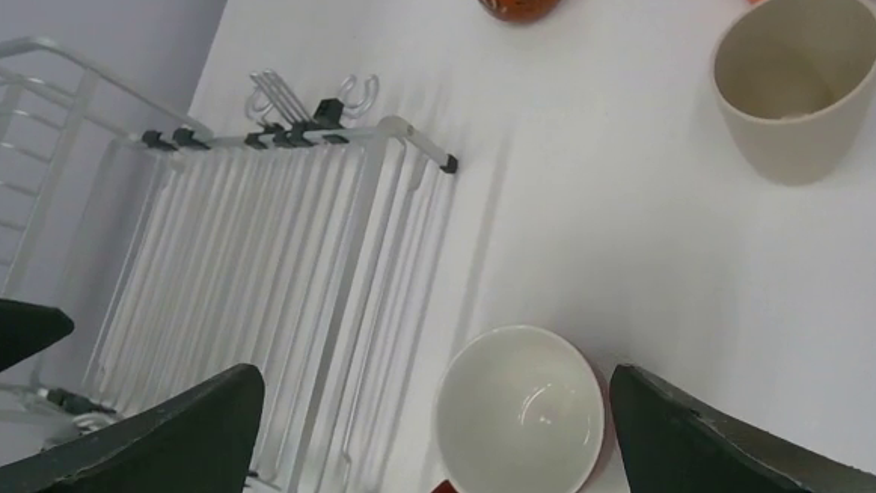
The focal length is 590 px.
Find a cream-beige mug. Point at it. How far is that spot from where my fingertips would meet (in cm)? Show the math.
Where the fingertips would meet: pixel (434, 373), depth ≈ 14.9 cm
Cream-beige mug: pixel (796, 65), depth ≈ 34.5 cm
Ahead = object depth − fingertip depth = 34.5 − 14.9 = 19.6 cm
Right of the fingertips ≈ 20.9 cm
Down from the fingertips ≈ -15.5 cm
Straight-line distance = √(ahead² + right² + down²) = √(19.6² + 20.9² + (-15.5)²) = 32.6 cm
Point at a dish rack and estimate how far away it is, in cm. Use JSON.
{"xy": [276, 249], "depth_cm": 61.4}
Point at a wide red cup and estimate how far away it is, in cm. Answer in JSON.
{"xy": [525, 427], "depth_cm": 42.2}
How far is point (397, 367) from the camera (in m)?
0.498
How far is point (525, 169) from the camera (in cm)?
48.4
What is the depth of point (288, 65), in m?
0.694
